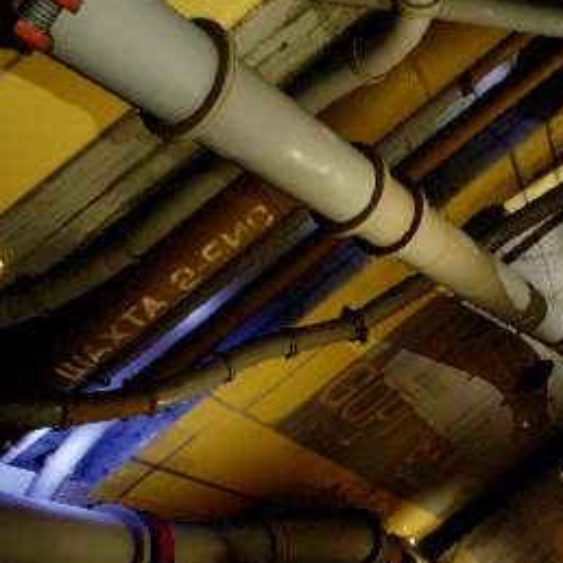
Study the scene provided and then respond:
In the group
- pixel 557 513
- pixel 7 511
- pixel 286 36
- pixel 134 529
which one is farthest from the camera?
pixel 557 513

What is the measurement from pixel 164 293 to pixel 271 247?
3.72 feet

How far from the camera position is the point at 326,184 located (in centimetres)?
453

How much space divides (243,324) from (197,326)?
2.39ft

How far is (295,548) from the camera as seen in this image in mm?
8381

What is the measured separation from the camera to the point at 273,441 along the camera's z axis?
28.9ft

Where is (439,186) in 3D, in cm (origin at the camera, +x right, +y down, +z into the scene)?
(167, -97, 735)

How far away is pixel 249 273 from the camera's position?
24.0ft

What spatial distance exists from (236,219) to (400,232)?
1.34 m

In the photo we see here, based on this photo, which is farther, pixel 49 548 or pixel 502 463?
pixel 502 463

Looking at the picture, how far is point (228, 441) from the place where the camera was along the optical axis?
27.3 feet

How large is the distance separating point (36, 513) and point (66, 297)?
1821mm

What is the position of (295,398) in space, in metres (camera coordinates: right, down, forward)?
(0.19, 1.42, 8.38)

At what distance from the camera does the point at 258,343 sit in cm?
685

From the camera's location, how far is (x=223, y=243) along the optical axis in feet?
19.2

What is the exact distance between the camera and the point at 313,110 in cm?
537

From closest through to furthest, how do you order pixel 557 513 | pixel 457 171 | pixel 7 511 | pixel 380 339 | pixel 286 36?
pixel 286 36, pixel 7 511, pixel 457 171, pixel 380 339, pixel 557 513

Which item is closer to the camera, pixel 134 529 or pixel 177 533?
pixel 134 529

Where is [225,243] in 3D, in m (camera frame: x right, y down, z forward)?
(-0.40, -0.26, 5.87)

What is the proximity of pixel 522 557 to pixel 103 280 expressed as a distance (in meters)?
11.9

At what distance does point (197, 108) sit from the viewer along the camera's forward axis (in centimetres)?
381

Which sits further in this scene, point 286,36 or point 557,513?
point 557,513

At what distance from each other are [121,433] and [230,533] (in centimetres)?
162
